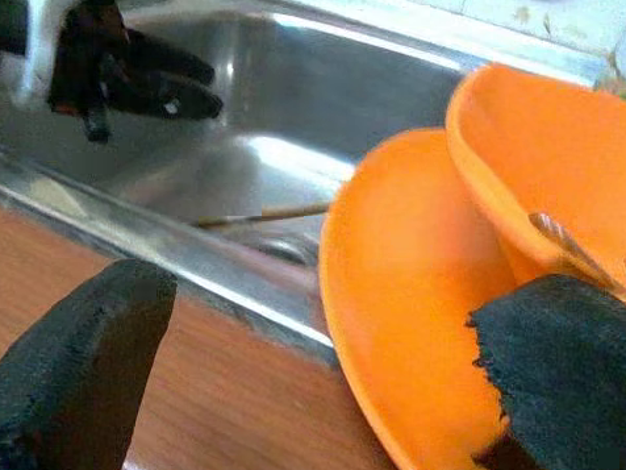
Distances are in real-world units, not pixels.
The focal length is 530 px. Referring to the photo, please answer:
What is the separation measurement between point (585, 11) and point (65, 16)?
47.4 centimetres

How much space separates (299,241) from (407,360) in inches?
13.35

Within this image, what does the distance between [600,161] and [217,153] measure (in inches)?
16.11

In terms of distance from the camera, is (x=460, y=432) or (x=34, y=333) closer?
(x=34, y=333)

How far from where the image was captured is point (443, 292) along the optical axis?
0.639 ft

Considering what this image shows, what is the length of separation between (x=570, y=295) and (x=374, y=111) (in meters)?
0.48

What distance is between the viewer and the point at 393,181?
238mm

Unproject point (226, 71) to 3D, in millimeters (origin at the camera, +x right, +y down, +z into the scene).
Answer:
(-92, -173, 556)

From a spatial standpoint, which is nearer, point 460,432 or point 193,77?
point 460,432

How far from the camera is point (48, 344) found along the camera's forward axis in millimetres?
69

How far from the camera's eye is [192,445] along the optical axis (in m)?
0.14

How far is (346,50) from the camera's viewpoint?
53.3 cm

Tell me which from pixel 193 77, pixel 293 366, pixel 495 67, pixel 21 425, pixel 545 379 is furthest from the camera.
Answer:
pixel 193 77

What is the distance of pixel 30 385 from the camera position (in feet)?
0.20

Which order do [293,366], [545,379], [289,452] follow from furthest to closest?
[293,366]
[289,452]
[545,379]

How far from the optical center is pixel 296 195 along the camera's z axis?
1.798 ft

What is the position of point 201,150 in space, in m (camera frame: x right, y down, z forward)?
(-0.120, -0.091, 0.566)

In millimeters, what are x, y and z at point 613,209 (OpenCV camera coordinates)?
(137, -11, 242)

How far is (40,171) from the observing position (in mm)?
223

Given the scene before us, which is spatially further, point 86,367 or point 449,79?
point 449,79

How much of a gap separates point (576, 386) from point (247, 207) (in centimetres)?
46.2

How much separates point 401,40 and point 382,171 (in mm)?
344

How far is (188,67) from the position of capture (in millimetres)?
339
